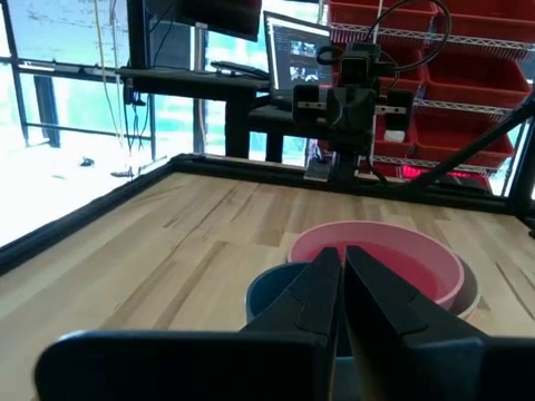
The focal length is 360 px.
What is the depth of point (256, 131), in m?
1.10
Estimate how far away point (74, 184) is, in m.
3.10
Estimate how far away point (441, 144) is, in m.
2.27
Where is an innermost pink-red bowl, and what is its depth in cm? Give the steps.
Position in the image: (416, 256)
Edge pixels: (304, 232), (463, 280)
Size in pixels = √((463 - 304)² + (280 - 232)²) = 166 px
Actual size ≈ 14.9 cm
Depth = focal length · actual size / size in pixels = 360 · 14.9 / 166 = 32.3 cm
